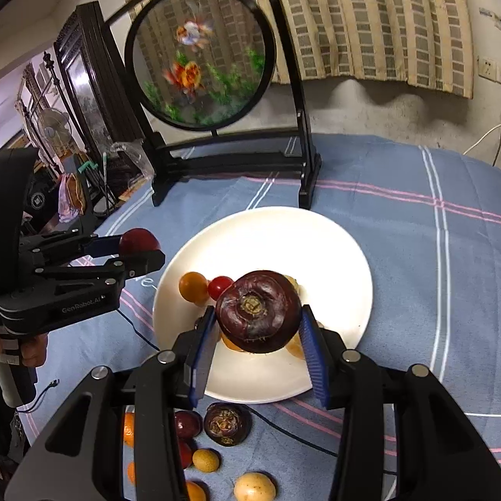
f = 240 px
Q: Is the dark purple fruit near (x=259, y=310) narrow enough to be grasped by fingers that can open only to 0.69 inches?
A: No.
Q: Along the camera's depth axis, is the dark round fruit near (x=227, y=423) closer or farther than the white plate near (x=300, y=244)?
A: closer
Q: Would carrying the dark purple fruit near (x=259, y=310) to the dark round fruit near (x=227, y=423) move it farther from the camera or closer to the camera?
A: farther
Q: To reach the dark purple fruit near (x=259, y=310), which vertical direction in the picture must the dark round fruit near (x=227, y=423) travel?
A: up
